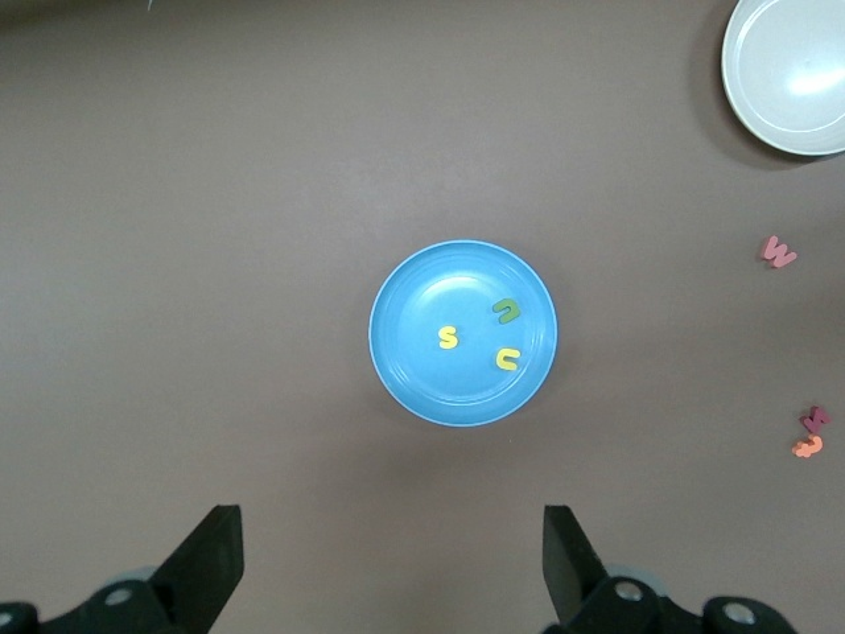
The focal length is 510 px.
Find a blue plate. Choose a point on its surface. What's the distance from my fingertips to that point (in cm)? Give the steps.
Where the fingertips would meet: at (394, 516), depth ≈ 16.4 cm
Blue plate: at (462, 320), depth ≈ 55.1 cm
Ahead = object depth − fingertip depth = 55.1 − 16.4 = 38.7 cm
Right of the fingertips ≈ 4.9 cm
Down from the fingertips ≈ -6.5 cm
Total distance = √(ahead² + right² + down²) = √(38.7² + 4.9² + (-6.5)²) = 39.5 cm
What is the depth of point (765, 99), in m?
0.525
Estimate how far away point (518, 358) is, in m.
0.551
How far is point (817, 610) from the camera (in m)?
0.587
